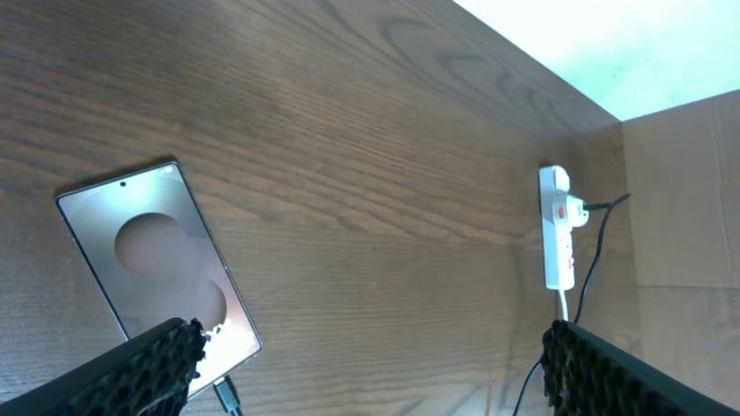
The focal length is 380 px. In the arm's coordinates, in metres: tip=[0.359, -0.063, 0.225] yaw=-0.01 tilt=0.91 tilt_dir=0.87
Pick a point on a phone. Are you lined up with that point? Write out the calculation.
Phone: at (132, 215)
Going straight down, the gripper lands at: (169, 302)
Gap right in the picture ≈ -0.030 m
Gap up in the picture ≈ 0.059 m
Picture right, in the arm's axes = (cos(yaw), sin(yaw)) = (cos(-0.01), sin(-0.01)) = (1.000, -0.010)
Picture up, in the arm's axes = (-sin(yaw), cos(yaw)) = (0.010, 1.000)
Move = gap right × picture right + gap up × picture up = -0.030 × (1.000, -0.010) + 0.059 × (0.010, 1.000) = (-0.029, 0.059) m
New position = tip + move = (0.359, -0.063) + (-0.029, 0.059) = (0.330, -0.004) m
Length of the move = √((-0.029)² + 0.059²) = 0.066 m
Lined up (within 0.02 m)? 0.066 ≥ 0.02, so no
